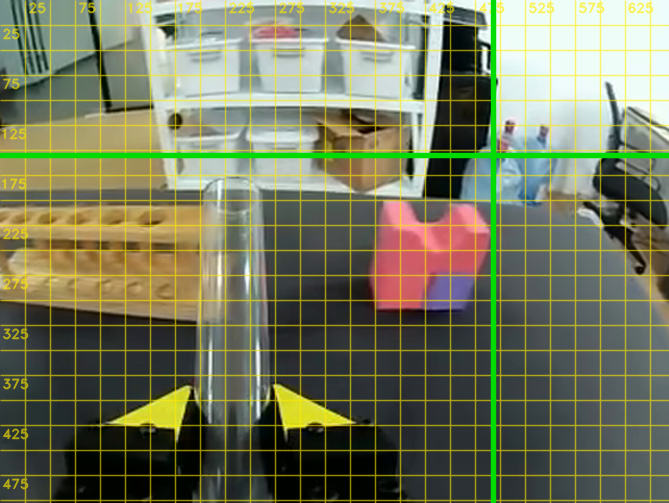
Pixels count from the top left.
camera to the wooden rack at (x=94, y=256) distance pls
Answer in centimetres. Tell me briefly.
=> 28.2 cm, roughly.
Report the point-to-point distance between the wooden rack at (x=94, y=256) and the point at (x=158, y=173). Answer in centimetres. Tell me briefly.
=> Close to 203.0 cm.
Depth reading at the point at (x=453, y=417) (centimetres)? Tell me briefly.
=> Estimated at 23.9 cm.
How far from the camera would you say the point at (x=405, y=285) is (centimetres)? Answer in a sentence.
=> The depth is 29.7 cm.
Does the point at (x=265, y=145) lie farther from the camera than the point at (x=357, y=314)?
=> yes
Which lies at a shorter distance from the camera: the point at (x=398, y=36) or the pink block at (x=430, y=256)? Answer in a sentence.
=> The closer one is the pink block at (x=430, y=256).
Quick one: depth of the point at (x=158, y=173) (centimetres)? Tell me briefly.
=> 207.2 cm from the camera.
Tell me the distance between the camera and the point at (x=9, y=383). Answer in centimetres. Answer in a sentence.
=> I'd say 19.8 cm.
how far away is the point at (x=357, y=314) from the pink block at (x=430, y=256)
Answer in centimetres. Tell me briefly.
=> Looks like 7.6 cm.
